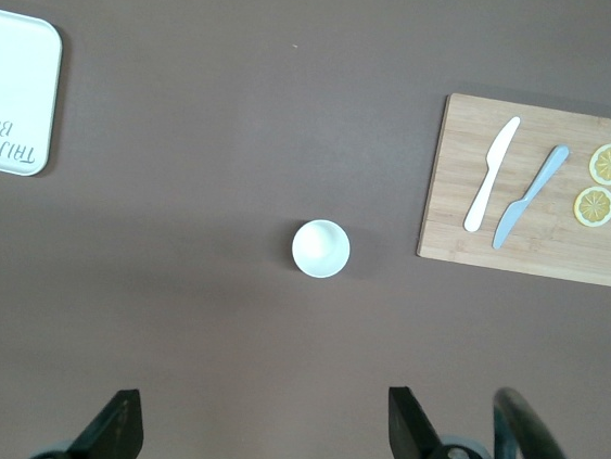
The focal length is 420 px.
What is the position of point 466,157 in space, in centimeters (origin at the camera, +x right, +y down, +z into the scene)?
(23.0, -10.3, 61.2)

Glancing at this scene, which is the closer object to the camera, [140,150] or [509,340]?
[140,150]

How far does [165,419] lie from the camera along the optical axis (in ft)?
2.154

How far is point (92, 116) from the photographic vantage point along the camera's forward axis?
23.75 inches

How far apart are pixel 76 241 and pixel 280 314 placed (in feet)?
1.078

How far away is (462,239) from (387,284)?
128 millimetres

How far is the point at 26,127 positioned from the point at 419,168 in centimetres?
57.7

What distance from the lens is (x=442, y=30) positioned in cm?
60.4

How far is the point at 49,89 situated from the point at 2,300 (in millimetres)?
329

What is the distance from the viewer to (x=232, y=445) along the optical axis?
26.17 inches

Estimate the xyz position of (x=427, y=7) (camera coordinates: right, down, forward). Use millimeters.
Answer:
(170, -313, 600)

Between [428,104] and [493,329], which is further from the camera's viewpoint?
[493,329]

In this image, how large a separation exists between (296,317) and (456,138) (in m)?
0.353

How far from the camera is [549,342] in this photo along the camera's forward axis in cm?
65.9

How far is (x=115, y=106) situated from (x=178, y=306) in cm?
30.9

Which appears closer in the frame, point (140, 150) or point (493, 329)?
point (140, 150)

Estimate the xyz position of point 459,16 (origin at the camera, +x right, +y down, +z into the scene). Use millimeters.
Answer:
(217, -300, 603)

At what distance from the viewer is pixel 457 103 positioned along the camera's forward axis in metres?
0.605

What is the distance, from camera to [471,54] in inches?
23.98

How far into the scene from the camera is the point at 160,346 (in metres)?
0.643

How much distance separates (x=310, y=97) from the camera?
610 millimetres
